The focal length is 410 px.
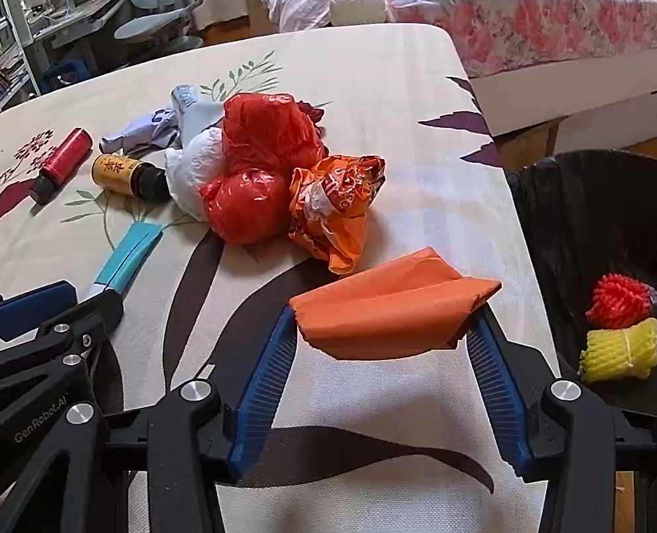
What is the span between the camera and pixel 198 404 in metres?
0.078

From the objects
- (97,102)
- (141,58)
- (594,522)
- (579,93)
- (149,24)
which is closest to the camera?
(594,522)

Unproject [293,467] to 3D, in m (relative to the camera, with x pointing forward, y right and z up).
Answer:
(0.133, -0.014, -0.072)

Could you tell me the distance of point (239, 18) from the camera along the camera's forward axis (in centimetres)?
250.7

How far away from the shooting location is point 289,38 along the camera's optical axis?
0.399 m

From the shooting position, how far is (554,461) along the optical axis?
2.45 inches

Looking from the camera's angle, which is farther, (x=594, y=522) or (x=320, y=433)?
(x=320, y=433)

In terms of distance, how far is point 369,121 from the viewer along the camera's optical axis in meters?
0.261

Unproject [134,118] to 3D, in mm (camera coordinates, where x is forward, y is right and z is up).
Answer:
(331, -184, 129)

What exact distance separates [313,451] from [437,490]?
45mm

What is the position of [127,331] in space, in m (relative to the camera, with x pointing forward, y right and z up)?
(0.178, -0.096, -0.033)

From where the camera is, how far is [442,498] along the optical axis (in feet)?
0.391

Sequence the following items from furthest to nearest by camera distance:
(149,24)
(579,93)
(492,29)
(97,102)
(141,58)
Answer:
(141,58)
(149,24)
(579,93)
(492,29)
(97,102)

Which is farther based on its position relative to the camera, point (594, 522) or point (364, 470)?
point (364, 470)

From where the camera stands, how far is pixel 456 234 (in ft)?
0.625

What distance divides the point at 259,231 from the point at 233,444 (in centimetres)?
12.3

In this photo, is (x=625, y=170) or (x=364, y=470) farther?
(x=625, y=170)

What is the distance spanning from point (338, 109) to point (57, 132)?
0.321 metres

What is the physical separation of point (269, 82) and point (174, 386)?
266mm

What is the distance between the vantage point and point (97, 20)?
1602 millimetres

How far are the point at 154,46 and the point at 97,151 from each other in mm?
2492

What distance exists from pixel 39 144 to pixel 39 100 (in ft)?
0.692

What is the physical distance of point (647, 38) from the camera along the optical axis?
736 millimetres
